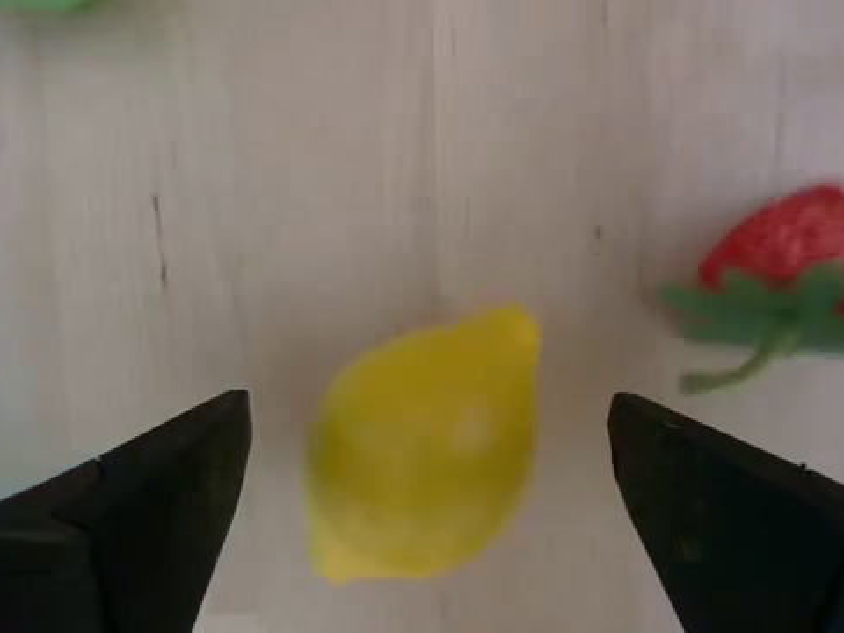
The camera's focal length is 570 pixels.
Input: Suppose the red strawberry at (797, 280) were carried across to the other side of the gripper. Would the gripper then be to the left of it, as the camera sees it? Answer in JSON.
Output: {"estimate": "no"}
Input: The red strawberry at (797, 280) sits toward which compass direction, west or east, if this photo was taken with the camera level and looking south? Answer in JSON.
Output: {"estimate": "west"}
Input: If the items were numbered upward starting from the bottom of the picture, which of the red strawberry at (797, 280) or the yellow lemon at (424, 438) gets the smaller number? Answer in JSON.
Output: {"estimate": "the yellow lemon"}
